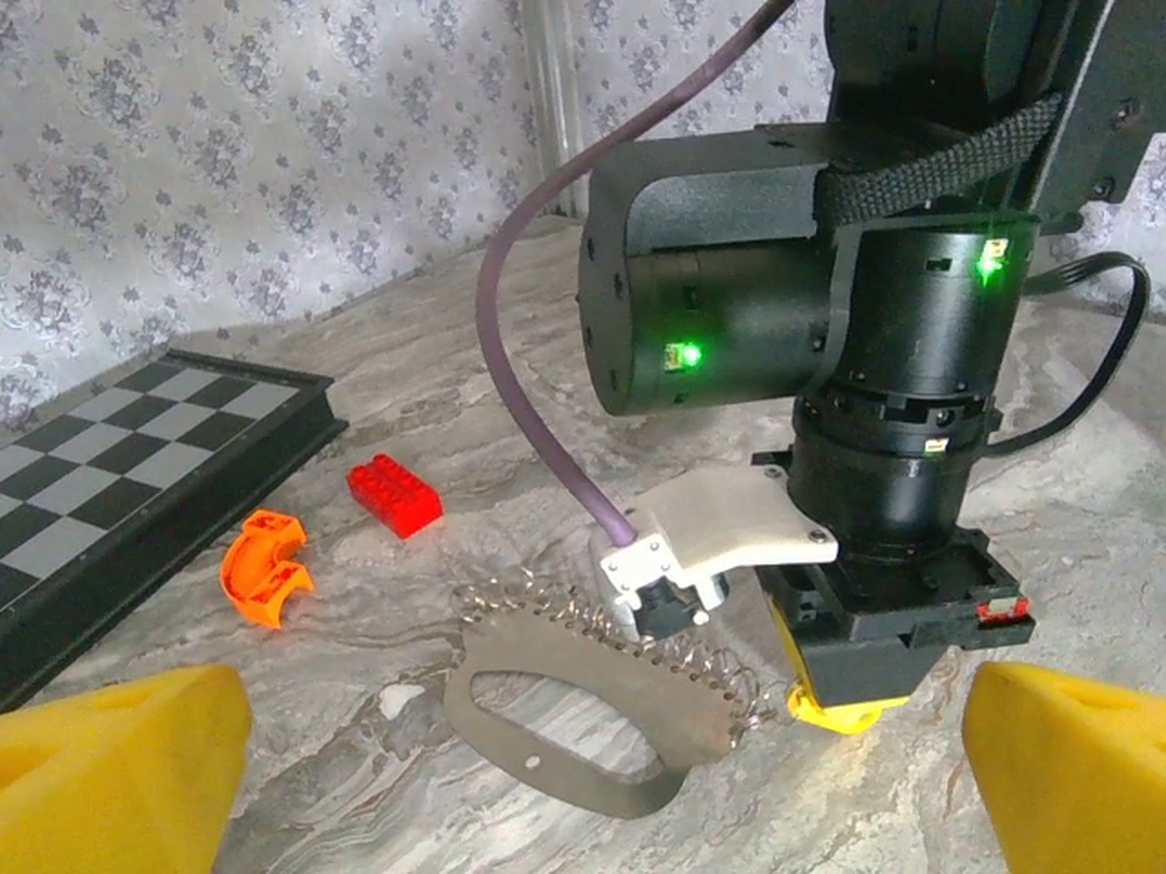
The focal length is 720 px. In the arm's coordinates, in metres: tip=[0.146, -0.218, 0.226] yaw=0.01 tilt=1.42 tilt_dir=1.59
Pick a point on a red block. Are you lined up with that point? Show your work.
Red block: pixel (383, 487)
Where the gripper would land if it went straight down: below the image
Error right in the image ~ -0.151 m
Error up in the image ~ 0.296 m
Image right, in the arm's axes = (cos(yaw), sin(yaw)) = (cos(0.01), sin(0.01)) = (1.000, 0.010)
Image up, in the arm's axes = (-sin(yaw), cos(yaw)) = (-0.010, 1.000)
Move = error right * image right + error up * image up = -0.151 * (1.000, 0.010) + 0.296 * (-0.010, 1.000) = (-0.154, 0.294) m
New position = tip + move = (0.146, -0.218) + (-0.154, 0.294) = (-0.008, 0.076) m
Distance to move = sqrt((-0.154)**2 + 0.294**2) = 0.332 m
Lined up (within 0.02 m)? 0.332 >= 0.02, so no
